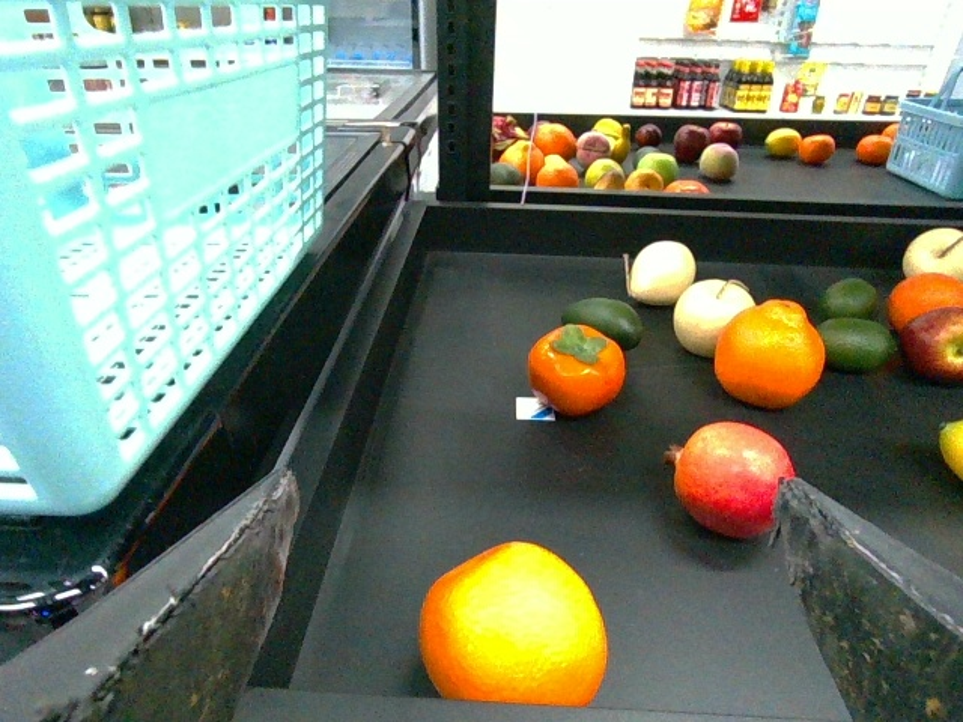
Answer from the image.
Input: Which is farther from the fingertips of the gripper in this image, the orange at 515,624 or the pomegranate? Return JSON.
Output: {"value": "pomegranate"}
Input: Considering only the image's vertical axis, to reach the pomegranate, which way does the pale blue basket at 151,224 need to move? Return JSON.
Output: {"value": "down"}
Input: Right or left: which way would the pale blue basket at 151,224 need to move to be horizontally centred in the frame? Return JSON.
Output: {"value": "right"}
